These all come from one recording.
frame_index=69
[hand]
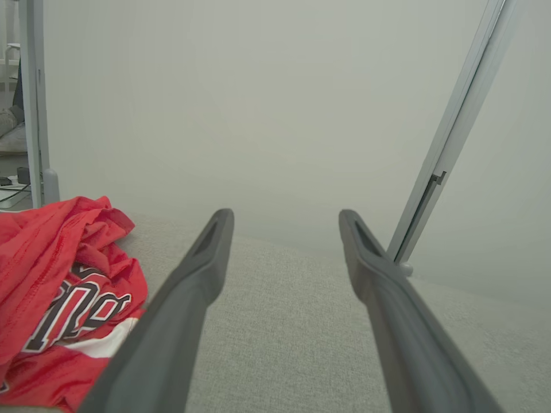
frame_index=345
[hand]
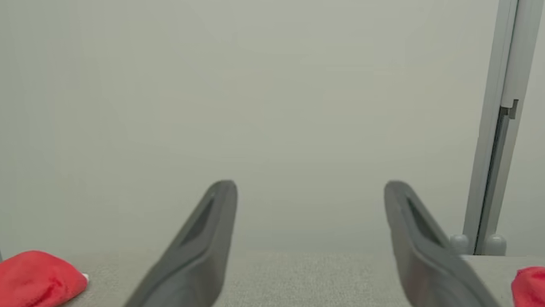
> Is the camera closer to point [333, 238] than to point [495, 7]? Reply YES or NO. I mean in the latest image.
NO
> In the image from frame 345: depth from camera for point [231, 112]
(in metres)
0.701 m
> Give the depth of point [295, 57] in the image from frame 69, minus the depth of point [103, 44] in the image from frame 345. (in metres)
-0.099 m
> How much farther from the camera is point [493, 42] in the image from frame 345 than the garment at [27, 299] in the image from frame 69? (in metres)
0.387 m
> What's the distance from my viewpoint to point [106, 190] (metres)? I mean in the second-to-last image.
0.812 m
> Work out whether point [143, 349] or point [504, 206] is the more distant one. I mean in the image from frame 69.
Point [504, 206]
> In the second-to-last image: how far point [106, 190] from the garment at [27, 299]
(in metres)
0.679 m
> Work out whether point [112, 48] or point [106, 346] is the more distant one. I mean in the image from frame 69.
Point [112, 48]
